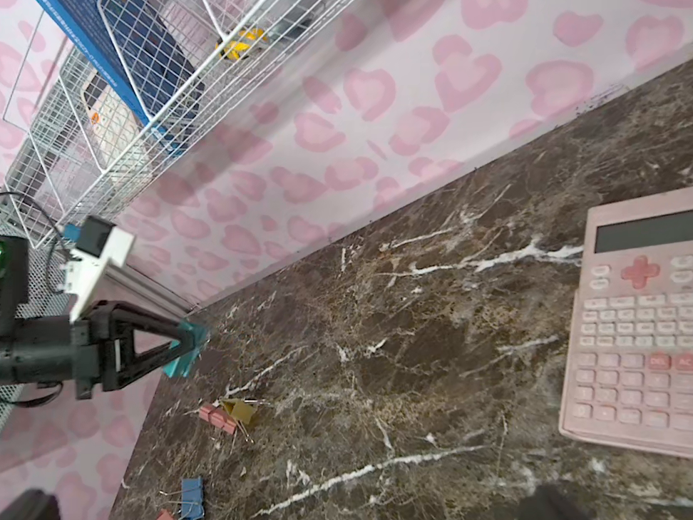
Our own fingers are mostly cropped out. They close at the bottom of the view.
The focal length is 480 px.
remaining stroke from fingertips to the pink calculator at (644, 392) - 15 cm
the pink calculator left/right of gripper - Right
